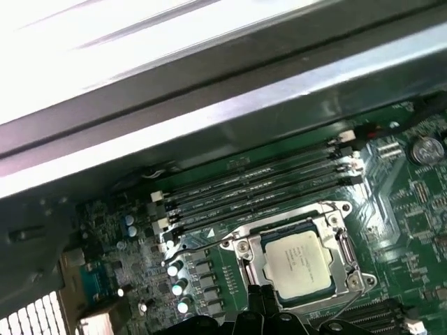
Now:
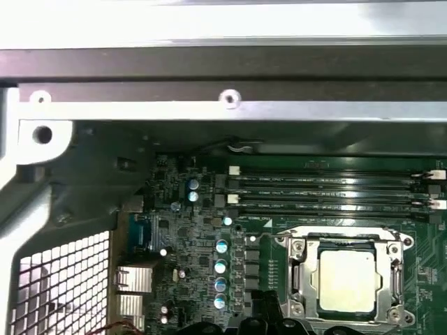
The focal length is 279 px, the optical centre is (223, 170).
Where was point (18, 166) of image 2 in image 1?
out of view
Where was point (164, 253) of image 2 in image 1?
[121, 293]
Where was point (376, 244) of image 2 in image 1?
[315, 220]
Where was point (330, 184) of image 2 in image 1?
[255, 177]
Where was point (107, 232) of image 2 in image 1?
[53, 293]
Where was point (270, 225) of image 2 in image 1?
[213, 234]
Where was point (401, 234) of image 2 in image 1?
[337, 203]
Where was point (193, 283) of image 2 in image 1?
[160, 311]
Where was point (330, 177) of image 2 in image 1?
[252, 171]
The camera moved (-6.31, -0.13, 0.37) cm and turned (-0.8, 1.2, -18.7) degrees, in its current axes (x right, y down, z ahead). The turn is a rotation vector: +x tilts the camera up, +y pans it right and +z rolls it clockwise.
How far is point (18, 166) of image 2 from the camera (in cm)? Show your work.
Match in image 1: out of view, so can't triangulate
Estimated depth ≈ 7.4 cm
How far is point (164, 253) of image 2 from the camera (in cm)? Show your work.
Match in image 1: (121, 293)
Lens distortion: small
Corrected for the turn = (121, 293) rotated by (0.8, -1.2, 18.7) degrees = (81, 249)
Disparity in x = 81 - 164 = -83 px
Pixels from centre = 81 - 223 = -142 px
Depth = (focal length · move right - pixels from centre · move ahead) / disparity = (279 · (-6.31) - (-142) · 0.37) / (-83) = (-1760.49 - (-52.54)) / (-83) = -1707.95 / (-83) = 20.6 cm
